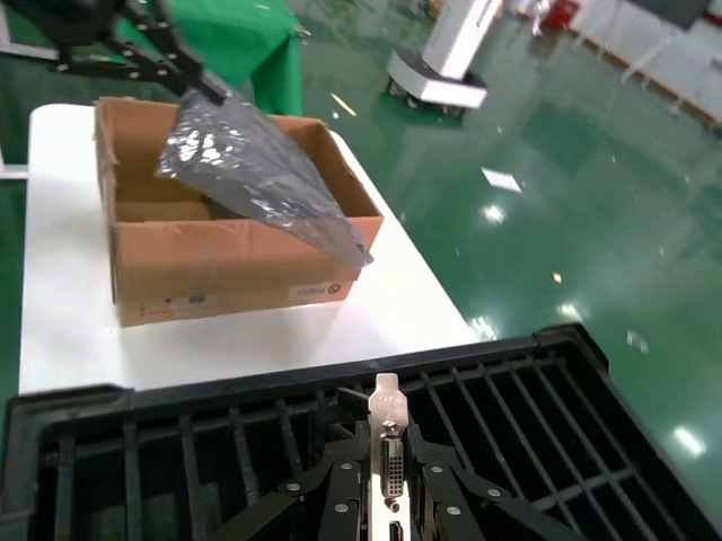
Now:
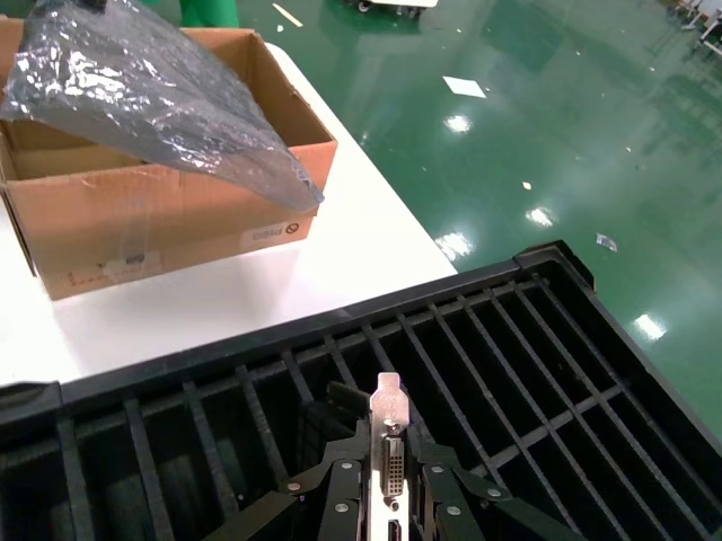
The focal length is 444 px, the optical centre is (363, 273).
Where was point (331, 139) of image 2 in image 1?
[378, 214]
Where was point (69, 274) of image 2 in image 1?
[141, 305]
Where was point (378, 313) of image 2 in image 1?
[404, 369]
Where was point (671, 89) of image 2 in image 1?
[707, 199]
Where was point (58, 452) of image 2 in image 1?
[122, 450]
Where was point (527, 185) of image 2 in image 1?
[557, 277]
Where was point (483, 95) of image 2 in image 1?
[519, 189]
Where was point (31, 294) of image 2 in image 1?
[105, 319]
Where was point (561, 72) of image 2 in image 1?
[596, 174]
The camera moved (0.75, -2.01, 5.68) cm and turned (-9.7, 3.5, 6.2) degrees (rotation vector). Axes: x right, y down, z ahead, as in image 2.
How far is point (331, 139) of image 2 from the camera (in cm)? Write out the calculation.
In image 1: (378, 214)
Lens distortion: small
Corrected for the turn = (378, 214) rotated by (9.7, -3.5, -6.2) degrees = (340, 135)
Parallax in x = 340 - 331 = 9 px, too small to triangulate
Estimated depth ≈ 49.9 cm
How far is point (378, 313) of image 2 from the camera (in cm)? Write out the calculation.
In image 1: (404, 369)
Lens distortion: small
Corrected for the turn = (404, 369) rotated by (9.7, -3.5, -6.2) degrees = (382, 289)
Parallax in y = 289 - 313 = -24 px
Pixels from centre = 289 - 273 = 16 px
Depth = (focal length × move down - pixels from centre × move ahead) / parallax = (444 × (-2.01) - 16 × 5.68) / (-24) = (-892.44 - 90.88) / (-24) = -983.32 / (-24) = 41.0 cm
